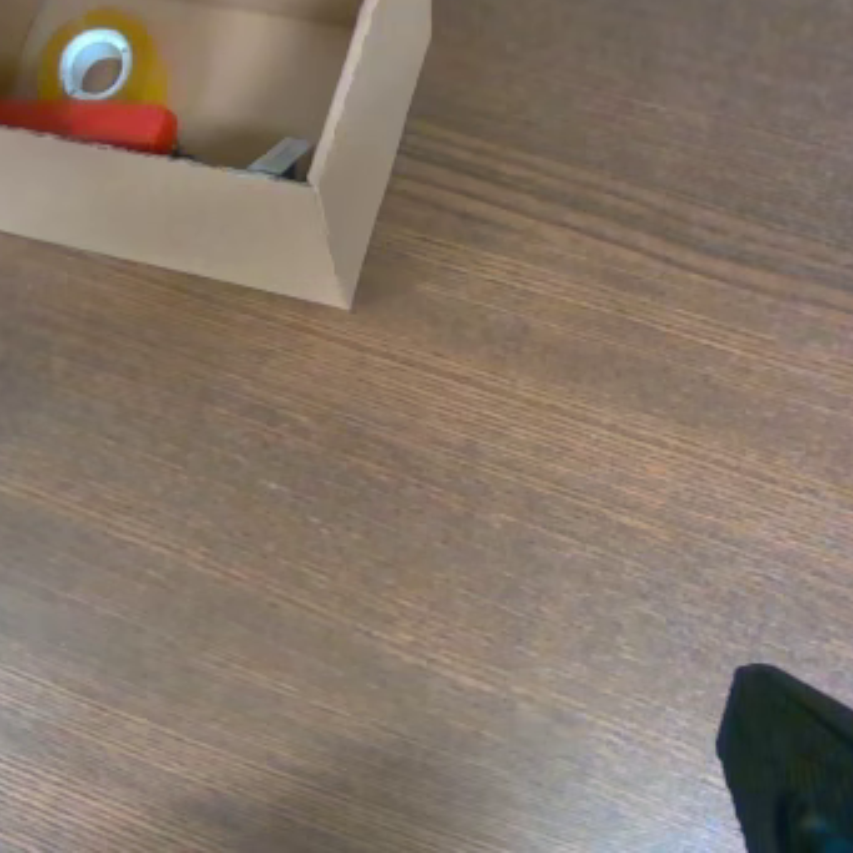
### Taking the yellow tape roll at (155, 81) as reference, does the box at (288, 31) lie to the right or left of it in the picture?
right

### Is it true that advancing the gripper 70 cm would make its fingertips overshoot the yellow tape roll at (155, 81)?
yes

### Does forward motion of 70 cm put the gripper's fingertips on the near side of the point level with the box at (288, 31)?
no

